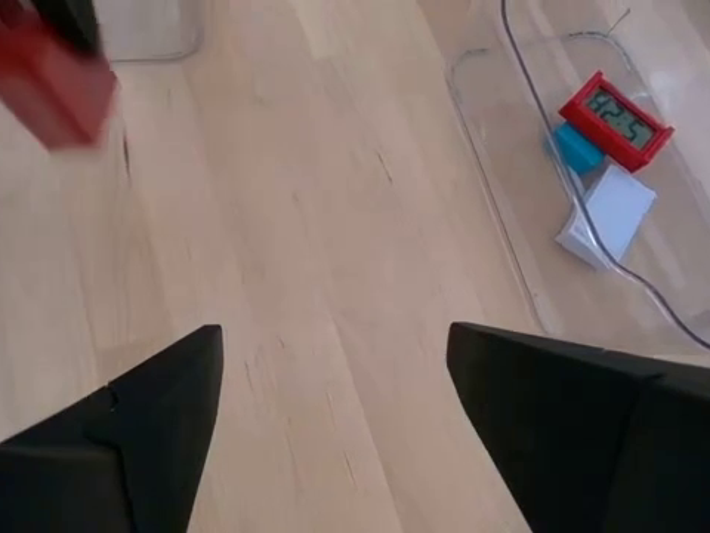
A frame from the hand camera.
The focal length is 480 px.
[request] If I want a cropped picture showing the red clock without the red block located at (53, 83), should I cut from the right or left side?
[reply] left
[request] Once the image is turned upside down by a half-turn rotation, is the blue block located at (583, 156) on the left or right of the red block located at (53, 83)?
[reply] left
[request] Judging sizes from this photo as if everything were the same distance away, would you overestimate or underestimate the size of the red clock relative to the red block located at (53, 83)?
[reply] underestimate
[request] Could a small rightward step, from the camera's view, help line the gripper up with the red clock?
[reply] yes
